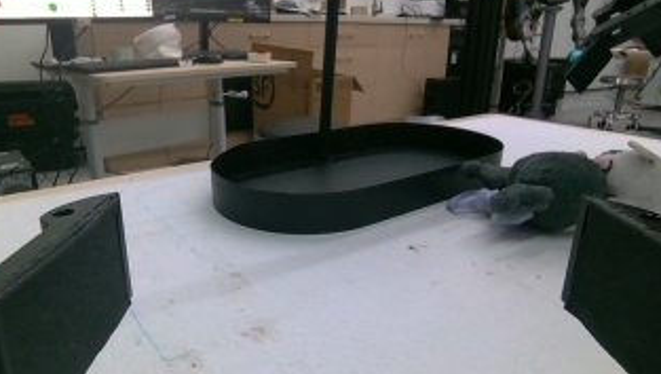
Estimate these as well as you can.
The estimated depth of the toy at pixel 550,187 from the camera is 0.315 metres.
In camera coordinates, the tray at pixel 349,172 has a depth of 0.450 metres.
The point at 541,269 and the tray at pixel 349,172 sit about 0.209 metres from each other.
The point at 526,132 is at a depth of 0.645 metres.
The point at 575,161 is at a depth of 0.321 metres.
